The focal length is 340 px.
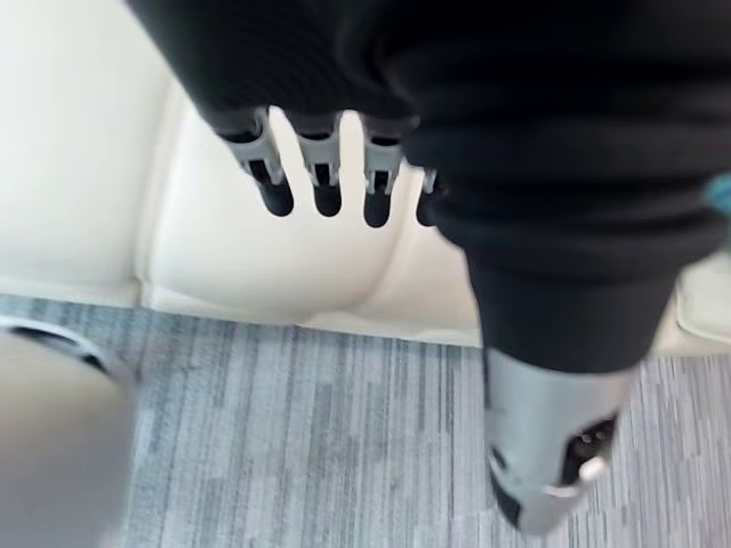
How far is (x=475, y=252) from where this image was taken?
53 millimetres

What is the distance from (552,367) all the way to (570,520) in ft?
3.58

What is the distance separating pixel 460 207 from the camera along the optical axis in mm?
54

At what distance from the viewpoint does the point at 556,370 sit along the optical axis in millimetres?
52

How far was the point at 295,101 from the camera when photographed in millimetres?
72

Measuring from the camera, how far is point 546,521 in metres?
0.09

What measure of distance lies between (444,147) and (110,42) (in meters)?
0.21

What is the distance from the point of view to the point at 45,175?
7.25 inches

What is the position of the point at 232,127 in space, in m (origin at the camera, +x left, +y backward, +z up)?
(0.038, -0.091, 0.042)

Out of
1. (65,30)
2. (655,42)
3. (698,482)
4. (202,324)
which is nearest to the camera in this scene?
(655,42)

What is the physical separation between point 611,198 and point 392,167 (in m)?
0.09

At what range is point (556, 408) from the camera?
0.06 metres

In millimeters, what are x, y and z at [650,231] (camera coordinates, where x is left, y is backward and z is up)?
(-36, -45, 7)

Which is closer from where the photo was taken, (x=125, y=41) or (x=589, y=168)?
(x=589, y=168)

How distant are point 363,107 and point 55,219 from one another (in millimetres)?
221

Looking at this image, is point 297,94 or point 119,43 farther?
point 119,43

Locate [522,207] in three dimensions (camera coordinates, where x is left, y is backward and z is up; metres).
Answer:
(-0.020, -0.046, 0.010)

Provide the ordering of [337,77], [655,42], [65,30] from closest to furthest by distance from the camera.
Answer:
[655,42] < [337,77] < [65,30]

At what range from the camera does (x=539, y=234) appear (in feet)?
0.14

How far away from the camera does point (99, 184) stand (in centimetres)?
19.4

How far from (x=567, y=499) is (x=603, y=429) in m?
0.02

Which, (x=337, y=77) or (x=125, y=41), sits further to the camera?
(x=125, y=41)

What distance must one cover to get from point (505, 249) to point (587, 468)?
5.8 cm
